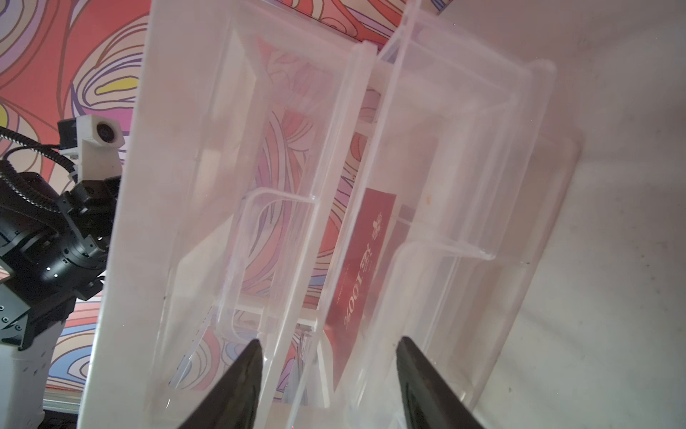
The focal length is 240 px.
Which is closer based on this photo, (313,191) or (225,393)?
(225,393)

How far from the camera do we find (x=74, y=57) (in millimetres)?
525

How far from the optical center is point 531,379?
134 millimetres

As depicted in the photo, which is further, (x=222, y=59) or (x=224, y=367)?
(x=224, y=367)

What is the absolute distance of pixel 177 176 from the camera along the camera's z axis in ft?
0.376

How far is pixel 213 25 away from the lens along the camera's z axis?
112 mm

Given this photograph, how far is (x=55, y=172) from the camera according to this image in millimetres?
535

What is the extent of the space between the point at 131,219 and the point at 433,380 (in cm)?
13.8

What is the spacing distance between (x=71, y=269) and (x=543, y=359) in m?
0.427

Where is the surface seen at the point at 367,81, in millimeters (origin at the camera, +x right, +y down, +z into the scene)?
(19, -64, 124)

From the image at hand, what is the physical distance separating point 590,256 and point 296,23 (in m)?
0.187

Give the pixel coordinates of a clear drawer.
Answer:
(463, 166)

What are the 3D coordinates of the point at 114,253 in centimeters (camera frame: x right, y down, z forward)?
(-10.3, 1.7, 11.4)

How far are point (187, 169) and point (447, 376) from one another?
0.223m

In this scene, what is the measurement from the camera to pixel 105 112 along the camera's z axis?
54.9cm

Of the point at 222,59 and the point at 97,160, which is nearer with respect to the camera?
the point at 222,59

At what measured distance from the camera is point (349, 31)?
56.6 centimetres

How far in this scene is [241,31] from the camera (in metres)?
0.120
